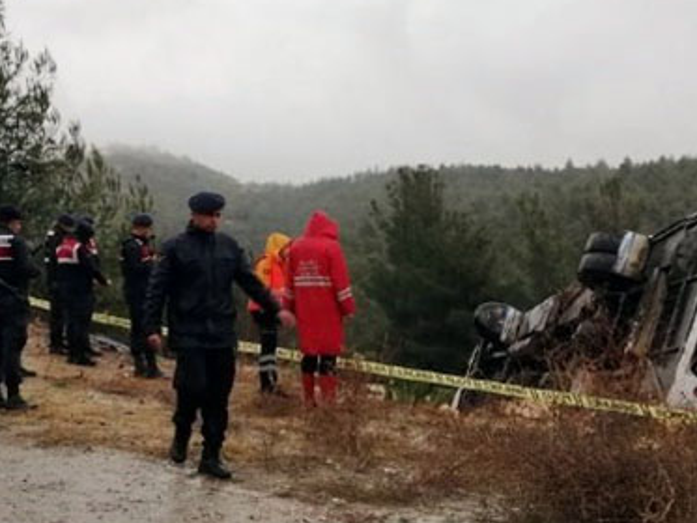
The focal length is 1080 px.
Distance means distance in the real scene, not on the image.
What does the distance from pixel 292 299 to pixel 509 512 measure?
3975 millimetres

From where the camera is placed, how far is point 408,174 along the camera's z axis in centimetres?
3631

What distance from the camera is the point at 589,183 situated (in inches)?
1670

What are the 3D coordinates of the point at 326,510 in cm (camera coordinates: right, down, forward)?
(-12, 137, 590)

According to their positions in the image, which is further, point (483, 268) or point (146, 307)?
point (483, 268)

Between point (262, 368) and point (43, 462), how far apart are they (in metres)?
3.70

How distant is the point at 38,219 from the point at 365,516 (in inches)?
530

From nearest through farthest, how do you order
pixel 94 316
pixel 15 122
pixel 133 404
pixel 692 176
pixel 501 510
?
pixel 501 510, pixel 133 404, pixel 94 316, pixel 15 122, pixel 692 176

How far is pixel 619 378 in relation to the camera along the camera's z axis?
261 inches

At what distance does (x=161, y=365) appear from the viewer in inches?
509

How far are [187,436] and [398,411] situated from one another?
2.89m

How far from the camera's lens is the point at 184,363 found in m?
6.69

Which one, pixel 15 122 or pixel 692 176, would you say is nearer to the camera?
pixel 15 122

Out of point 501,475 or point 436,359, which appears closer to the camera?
point 501,475

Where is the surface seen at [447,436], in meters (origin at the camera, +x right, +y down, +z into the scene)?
(0.68, 1.21, 7.55)

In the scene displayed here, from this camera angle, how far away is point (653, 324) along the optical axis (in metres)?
9.30

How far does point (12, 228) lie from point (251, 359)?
719cm

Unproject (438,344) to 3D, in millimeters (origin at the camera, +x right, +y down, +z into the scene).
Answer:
(2764, 2598, 33923)

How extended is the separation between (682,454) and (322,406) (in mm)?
3696

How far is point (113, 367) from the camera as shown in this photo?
12.4 m

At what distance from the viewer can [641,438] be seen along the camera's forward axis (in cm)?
567

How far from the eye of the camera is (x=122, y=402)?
9601 millimetres

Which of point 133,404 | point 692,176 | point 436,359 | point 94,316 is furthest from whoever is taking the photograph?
point 692,176
